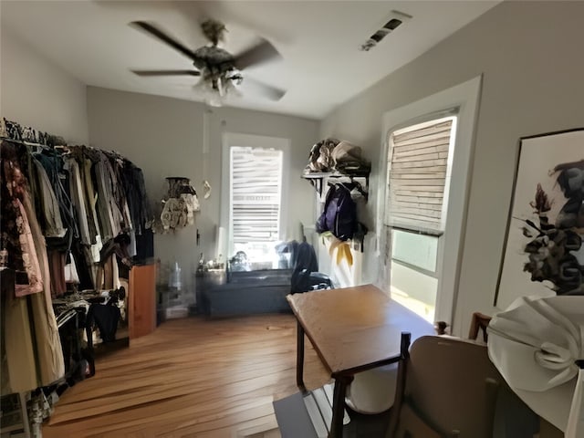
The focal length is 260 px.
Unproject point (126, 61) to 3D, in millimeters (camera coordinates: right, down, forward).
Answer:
(-1260, -1197, 1975)

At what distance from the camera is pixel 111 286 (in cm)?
222

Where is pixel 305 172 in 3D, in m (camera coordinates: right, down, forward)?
(0.15, -0.53, 2.98)

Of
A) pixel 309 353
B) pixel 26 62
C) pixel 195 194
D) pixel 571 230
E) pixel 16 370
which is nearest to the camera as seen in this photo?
pixel 571 230

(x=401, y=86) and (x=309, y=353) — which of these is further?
(x=309, y=353)

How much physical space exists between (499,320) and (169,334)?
111 inches

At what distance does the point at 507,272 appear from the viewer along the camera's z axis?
4.01ft

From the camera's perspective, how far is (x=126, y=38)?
1.65m

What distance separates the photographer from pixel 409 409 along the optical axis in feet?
3.61

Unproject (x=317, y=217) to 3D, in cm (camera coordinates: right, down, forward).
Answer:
(33, -2, 345)

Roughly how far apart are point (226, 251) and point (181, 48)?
7.47ft

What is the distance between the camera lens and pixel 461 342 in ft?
3.19

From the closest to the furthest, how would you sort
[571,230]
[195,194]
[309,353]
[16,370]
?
[571,230] → [16,370] → [309,353] → [195,194]

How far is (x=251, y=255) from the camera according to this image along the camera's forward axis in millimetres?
3338

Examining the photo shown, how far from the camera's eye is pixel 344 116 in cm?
279

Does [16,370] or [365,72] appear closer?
[16,370]

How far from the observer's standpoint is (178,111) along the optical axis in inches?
114

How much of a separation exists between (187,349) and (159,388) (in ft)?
1.56

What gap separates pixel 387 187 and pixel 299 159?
1.54 metres

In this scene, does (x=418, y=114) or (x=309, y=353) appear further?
(x=309, y=353)

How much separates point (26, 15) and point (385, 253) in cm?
276

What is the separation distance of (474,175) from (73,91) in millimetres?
3202

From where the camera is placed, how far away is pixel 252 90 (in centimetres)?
209
